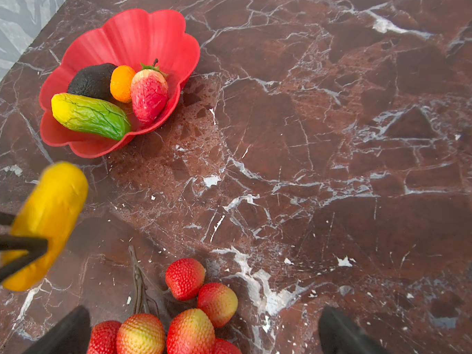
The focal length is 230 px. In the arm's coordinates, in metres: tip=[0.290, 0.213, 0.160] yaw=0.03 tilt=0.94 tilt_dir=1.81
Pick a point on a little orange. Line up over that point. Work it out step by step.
Little orange: at (124, 73)
Where the gripper would land: (243, 308)
Gap right in the picture: about -0.139 m
Gap up in the picture: about 0.288 m
Picture right, in the arm's axes = (cos(yaw), sin(yaw)) = (cos(0.03), sin(0.03)) = (1.000, 0.030)
Picture up, in the arm's axes = (-sin(yaw), cos(yaw)) = (-0.030, 1.000)
Move = gap right * picture right + gap up * picture up = -0.139 * (1.000, 0.030) + 0.288 * (-0.030, 1.000) = (-0.148, 0.284) m
New position = tip + move = (0.290, 0.213) + (-0.148, 0.284) = (0.142, 0.497) m
Length of the move = sqrt((-0.148)^2 + 0.284^2) = 0.320 m
Lined up before the move (within 0.02 m)? 0.320 >= 0.02, so no
